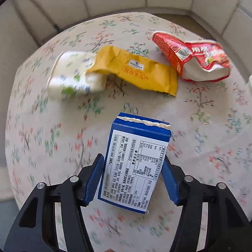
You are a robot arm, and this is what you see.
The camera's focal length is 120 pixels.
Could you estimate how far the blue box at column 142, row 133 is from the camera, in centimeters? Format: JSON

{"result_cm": 9.9}

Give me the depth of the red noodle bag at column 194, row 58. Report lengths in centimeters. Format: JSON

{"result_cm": 12.3}

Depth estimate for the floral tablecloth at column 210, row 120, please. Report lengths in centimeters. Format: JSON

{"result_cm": 15.8}

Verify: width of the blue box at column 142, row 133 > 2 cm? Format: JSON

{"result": true}

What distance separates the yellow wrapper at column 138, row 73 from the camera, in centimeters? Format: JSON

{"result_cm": 15.7}

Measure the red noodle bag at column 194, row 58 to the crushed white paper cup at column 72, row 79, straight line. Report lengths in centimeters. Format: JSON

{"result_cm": 16.9}

